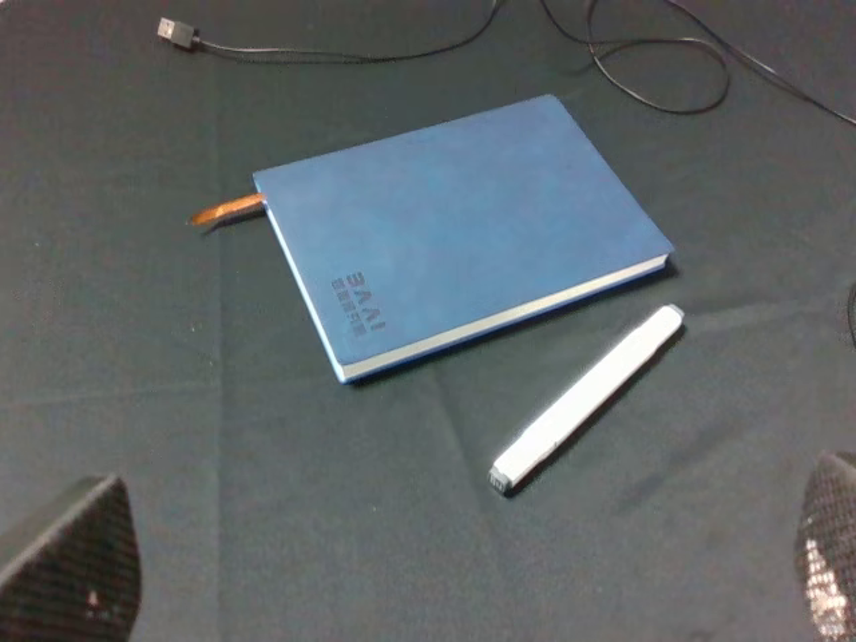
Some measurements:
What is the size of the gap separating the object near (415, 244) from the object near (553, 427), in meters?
roughly 0.02 m
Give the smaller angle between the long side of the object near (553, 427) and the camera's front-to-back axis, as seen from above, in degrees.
roughly 42 deg
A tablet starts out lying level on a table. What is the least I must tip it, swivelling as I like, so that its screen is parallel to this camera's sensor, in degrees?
roughly 36 deg
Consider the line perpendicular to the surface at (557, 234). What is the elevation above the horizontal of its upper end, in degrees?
roughly 89 deg
